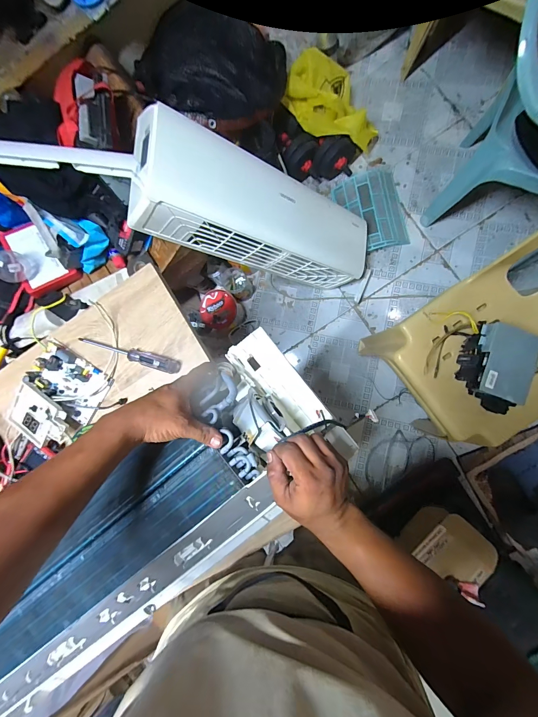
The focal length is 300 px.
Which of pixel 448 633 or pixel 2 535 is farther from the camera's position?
pixel 448 633

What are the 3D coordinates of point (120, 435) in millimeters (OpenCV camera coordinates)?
(-183, 94, 373)

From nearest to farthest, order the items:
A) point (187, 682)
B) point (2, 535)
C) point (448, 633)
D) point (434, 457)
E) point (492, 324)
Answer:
point (187, 682), point (2, 535), point (448, 633), point (492, 324), point (434, 457)

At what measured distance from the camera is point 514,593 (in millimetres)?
948

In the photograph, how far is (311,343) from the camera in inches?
51.52

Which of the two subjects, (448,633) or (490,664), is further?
(448,633)

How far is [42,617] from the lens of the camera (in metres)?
0.46

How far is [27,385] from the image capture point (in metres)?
0.62

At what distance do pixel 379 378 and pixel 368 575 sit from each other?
3.193ft

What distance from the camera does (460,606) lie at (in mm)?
323

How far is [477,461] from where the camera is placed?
1198mm

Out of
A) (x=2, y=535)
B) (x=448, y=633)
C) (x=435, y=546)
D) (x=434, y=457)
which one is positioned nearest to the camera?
(x=2, y=535)

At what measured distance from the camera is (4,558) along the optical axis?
0.854 feet

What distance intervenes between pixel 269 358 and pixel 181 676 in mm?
436

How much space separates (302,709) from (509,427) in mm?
763

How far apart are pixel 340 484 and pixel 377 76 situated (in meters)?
1.66

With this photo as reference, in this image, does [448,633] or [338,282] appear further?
[338,282]

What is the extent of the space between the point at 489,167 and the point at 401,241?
0.38m

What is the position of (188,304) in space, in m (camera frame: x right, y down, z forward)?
(-0.359, -0.240, 1.350)

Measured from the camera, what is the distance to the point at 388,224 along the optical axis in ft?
4.07

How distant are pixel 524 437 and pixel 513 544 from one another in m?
0.41

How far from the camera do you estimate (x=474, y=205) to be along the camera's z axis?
1.23m

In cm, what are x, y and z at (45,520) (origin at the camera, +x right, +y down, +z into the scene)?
(-21.5, 15.5, 29.1)
